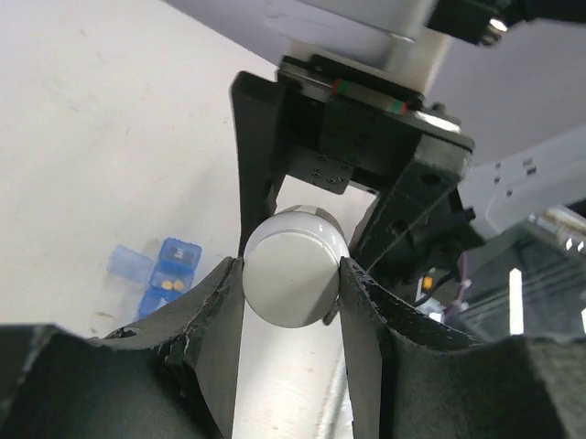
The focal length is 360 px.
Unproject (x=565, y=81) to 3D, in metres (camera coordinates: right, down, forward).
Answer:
(0.411, -0.213, 0.536)

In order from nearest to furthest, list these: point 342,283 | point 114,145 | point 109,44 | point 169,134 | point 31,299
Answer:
point 342,283, point 31,299, point 114,145, point 169,134, point 109,44

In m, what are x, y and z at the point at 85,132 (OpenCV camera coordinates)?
(-0.248, -0.109, 0.425)

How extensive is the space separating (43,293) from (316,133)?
0.306 m

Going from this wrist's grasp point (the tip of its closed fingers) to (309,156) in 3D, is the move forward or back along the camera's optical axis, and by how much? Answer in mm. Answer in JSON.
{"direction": "forward", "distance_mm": 36}

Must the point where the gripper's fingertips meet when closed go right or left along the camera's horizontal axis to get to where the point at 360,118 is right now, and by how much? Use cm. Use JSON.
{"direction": "right", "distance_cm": 2.7}

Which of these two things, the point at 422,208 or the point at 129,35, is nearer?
the point at 422,208

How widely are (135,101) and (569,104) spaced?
0.648m

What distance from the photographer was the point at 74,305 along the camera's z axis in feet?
1.083

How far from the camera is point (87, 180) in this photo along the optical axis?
0.396 m

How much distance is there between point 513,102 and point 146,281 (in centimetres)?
61.3

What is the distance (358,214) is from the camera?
51.2 cm

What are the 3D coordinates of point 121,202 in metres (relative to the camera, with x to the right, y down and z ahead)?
(-0.191, -0.023, 0.397)

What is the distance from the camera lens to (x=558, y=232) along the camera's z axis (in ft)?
2.186

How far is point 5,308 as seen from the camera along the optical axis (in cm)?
31.0

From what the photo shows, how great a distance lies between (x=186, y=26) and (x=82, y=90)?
22.5cm

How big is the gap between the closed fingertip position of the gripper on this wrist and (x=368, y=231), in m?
0.044

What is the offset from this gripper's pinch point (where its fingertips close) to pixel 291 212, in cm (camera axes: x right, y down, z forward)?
(-0.1, -2.2, 0.5)

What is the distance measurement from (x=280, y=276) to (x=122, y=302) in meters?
0.266

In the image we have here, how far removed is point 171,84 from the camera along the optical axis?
0.513m

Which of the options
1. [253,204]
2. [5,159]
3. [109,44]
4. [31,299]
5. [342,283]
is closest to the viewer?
[342,283]

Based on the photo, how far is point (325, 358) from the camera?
90mm

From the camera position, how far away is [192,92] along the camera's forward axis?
51.9 centimetres

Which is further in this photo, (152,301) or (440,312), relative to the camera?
(440,312)

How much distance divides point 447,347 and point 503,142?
72.1cm

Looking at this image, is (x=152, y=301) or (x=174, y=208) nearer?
(x=152, y=301)

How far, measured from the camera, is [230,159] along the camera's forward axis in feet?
1.576
